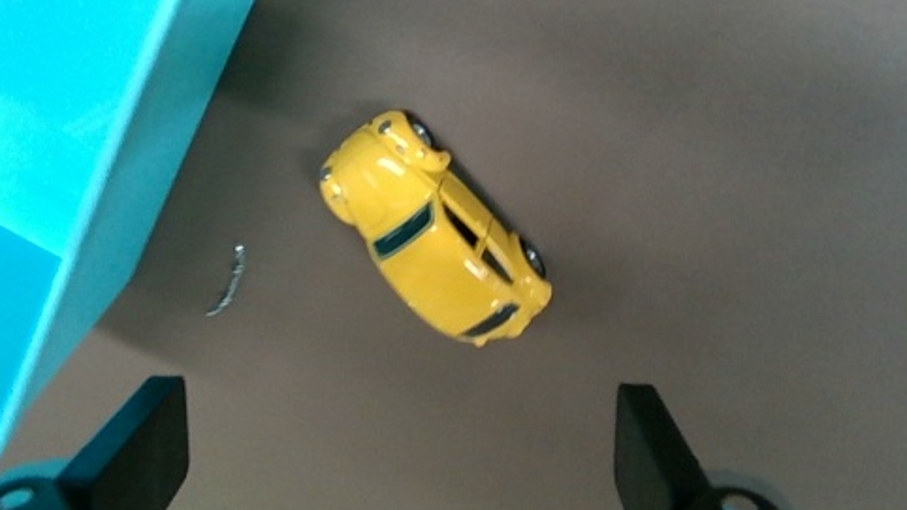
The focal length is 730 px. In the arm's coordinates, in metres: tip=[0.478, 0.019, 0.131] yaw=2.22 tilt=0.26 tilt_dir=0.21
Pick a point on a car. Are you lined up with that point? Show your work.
Car: pixel (437, 251)
Where the gripper would land: (456, 211)
Error right in the image ≈ -0.006 m
Error up in the image ≈ -0.012 m
Image right, in the arm's axes = (cos(yaw), sin(yaw)) = (cos(2.22), sin(2.22)) = (-0.605, 0.797)
Image up, in the arm's axes = (-sin(yaw), cos(yaw)) = (-0.797, -0.605)
Move = error right × image right + error up × image up = -0.006 × (-0.605, 0.797) + (-0.012) × (-0.797, -0.605) = (0.013, 0.002) m
New position = tip + move = (0.478, 0.019) + (0.013, 0.002) = (0.491, 0.021) m
Length of the move = √(0.013² + 0.002²) = 0.013 m
Lined up (within 0.02 m)? 0.013 < 0.02, so yes
